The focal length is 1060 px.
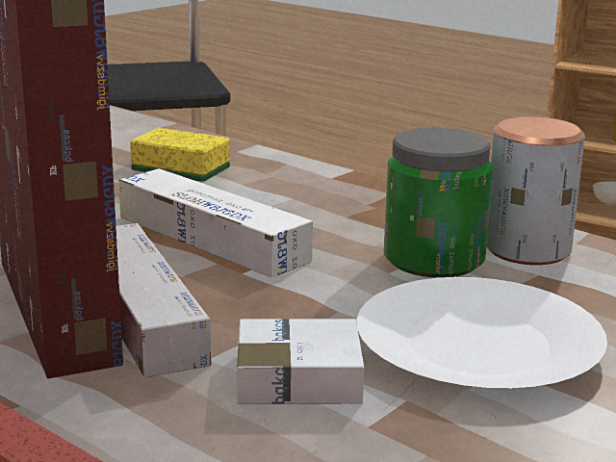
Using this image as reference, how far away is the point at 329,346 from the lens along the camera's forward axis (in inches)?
27.13

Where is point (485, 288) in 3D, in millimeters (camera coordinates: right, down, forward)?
(136, 44, 813)

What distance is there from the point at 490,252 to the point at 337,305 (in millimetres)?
174

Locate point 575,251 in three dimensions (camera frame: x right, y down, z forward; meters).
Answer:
(0.231, 0.018, 0.919)

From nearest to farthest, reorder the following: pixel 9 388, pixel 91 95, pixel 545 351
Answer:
pixel 91 95 → pixel 9 388 → pixel 545 351

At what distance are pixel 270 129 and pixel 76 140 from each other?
135.08 inches

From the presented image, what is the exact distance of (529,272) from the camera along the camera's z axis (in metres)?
0.875

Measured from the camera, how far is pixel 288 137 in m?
3.971

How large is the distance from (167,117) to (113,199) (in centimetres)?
357.6

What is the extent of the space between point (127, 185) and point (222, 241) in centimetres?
12.7

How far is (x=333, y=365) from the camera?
2.181ft

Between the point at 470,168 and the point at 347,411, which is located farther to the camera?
the point at 470,168

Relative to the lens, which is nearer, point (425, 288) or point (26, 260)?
point (26, 260)

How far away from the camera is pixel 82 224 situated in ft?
2.199

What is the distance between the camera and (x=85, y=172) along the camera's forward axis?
65.9cm

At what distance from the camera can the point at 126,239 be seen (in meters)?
0.833

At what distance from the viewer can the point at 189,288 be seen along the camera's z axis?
0.836m
